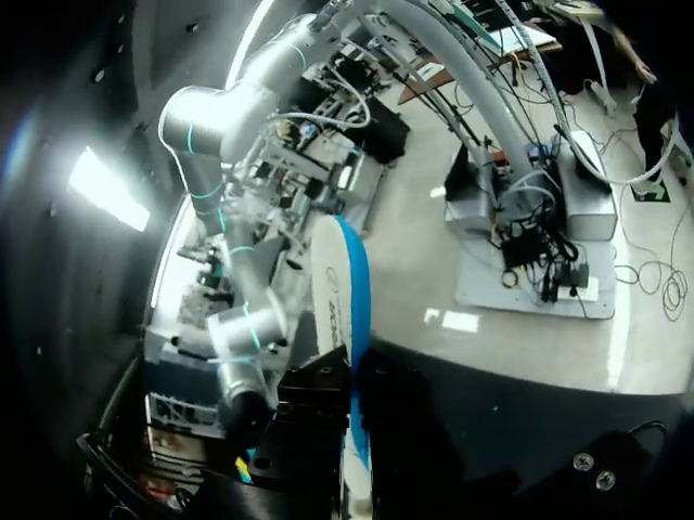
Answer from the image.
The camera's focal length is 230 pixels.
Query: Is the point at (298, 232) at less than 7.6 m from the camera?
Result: yes
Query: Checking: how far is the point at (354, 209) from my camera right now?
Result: 2.09 m
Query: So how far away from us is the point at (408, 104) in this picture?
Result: 2.17 m
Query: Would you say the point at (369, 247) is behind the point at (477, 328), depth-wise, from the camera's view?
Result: yes
